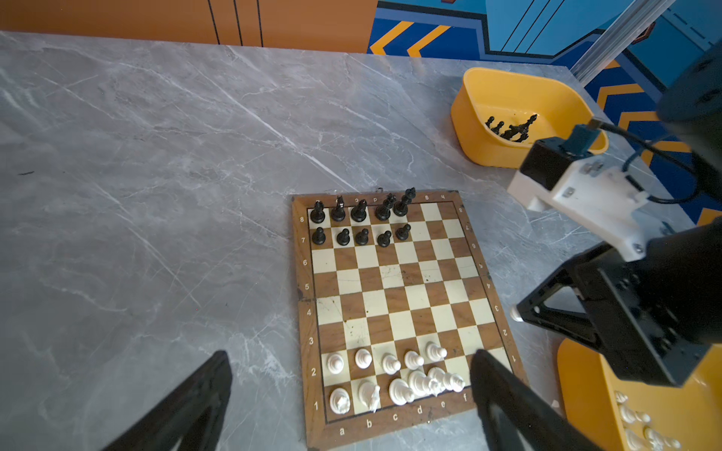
From the fingertips, the distance to the white pawn seen at (412,359) comes to 188mm.
The left-right offset of the board seen at (399,296) with respect to the end effector is 57mm to the right.
The remaining forward travel before the fingers are even with the board seen at (399,296) is 158mm.
